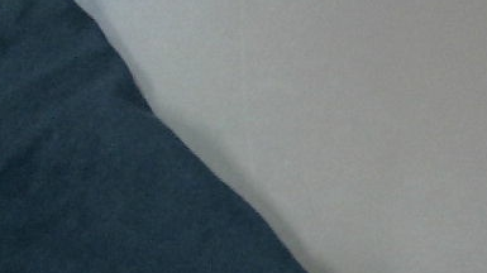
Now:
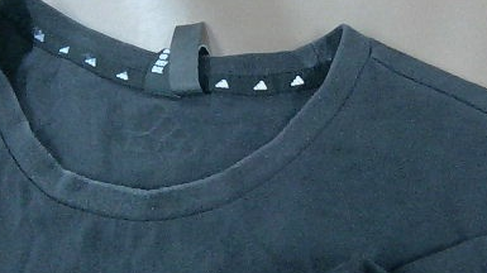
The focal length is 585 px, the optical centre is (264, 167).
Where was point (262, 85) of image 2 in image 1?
out of view
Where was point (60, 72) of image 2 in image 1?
out of view
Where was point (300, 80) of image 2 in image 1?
out of view
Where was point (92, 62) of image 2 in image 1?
out of view
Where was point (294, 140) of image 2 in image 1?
out of view
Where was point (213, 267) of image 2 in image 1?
out of view
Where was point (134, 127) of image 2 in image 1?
out of view
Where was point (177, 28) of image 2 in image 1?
out of view
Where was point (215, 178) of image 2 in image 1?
out of view
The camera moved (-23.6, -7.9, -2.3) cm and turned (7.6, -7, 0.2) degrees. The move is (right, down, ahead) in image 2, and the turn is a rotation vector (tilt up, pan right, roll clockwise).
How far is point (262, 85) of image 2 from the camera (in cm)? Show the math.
Same point in image 1: out of view, so can't triangulate
Depth ≈ 31.5 cm
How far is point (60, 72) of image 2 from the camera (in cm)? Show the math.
Same point in image 1: out of view, so can't triangulate
Depth ≈ 34.2 cm
